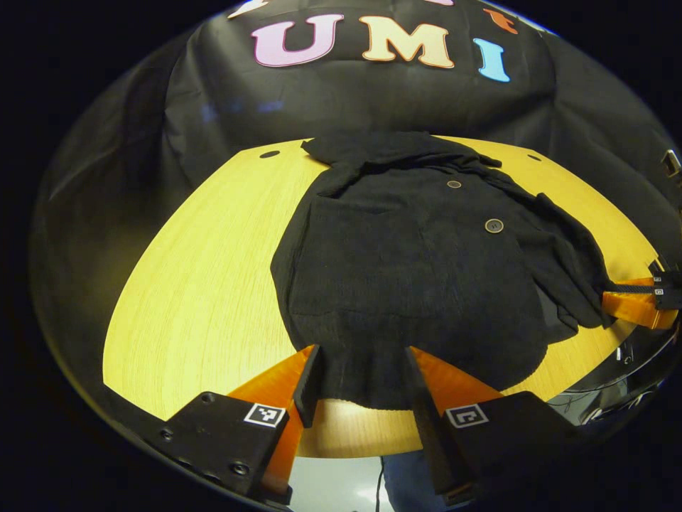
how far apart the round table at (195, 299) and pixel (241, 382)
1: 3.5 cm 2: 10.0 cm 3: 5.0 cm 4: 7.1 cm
2

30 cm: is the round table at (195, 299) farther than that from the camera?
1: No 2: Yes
1

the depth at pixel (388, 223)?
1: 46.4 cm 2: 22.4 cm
2

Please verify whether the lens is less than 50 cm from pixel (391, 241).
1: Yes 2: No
1

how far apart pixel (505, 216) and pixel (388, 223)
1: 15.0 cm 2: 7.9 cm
1

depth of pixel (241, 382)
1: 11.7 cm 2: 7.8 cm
1

